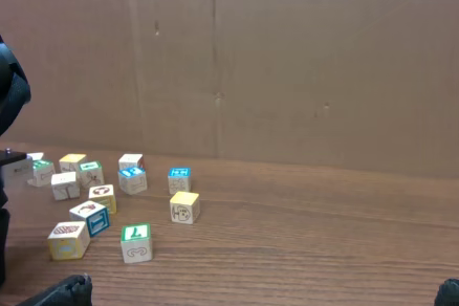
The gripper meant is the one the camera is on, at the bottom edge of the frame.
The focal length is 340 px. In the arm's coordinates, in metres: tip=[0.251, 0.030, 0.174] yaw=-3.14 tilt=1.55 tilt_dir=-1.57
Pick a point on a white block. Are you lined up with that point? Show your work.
White block: at (135, 236)
Going straight down, the gripper lands: below the image
Error right in the image ≈ -0.147 m
Error up in the image ≈ 0.230 m
Image right, in the arm's axes = (cos(yaw), sin(yaw)) = (cos(-3.14), sin(-3.14)) = (-1.000, -0.002)
Image up, in the arm's axes = (-sin(yaw), cos(yaw)) = (0.002, -1.000)
Move = error right × image right + error up × image up = -0.147 × (-1.000, -0.002) + 0.230 × (0.002, -1.000) = (0.147, -0.230) m
Target = tip + move = (0.251, 0.030) + (0.147, -0.230) = (0.398, -0.200) m
Length of the move = √(0.147² + (-0.230)²) = 0.273 m
Lined up (within 0.02 m)? 0.273 ≥ 0.02, so no
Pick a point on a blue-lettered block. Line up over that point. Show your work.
Blue-lettered block: at (91, 213)
Going straight down, the gripper lands: below the image
Error right in the image ≈ -0.217 m
Error up in the image ≈ 0.272 m
Image right, in the arm's axes = (cos(yaw), sin(yaw)) = (cos(-3.14), sin(-3.14)) = (-1.000, -0.002)
Image up, in the arm's axes = (-sin(yaw), cos(yaw)) = (0.002, -1.000)
Move = error right × image right + error up × image up = -0.217 × (-1.000, -0.002) + 0.272 × (0.002, -1.000) = (0.218, -0.272) m
Target = tip + move = (0.251, 0.030) + (0.218, -0.272) = (0.469, -0.242) m
Length of the move = √(0.218² + (-0.272)²) = 0.349 m
Lined up to begin with (within 0.02 m)? 0.349 ≥ 0.02, so no
